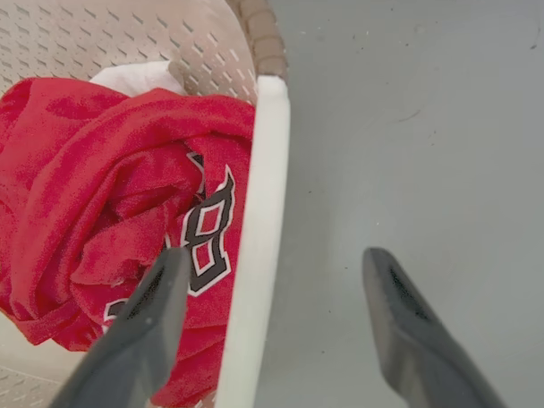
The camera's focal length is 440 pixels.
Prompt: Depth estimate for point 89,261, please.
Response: ~221 mm.

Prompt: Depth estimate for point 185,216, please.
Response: ~231 mm.

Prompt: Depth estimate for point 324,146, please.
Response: ~310 mm.

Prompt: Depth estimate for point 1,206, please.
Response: ~255 mm.

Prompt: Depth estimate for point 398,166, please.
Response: ~299 mm.

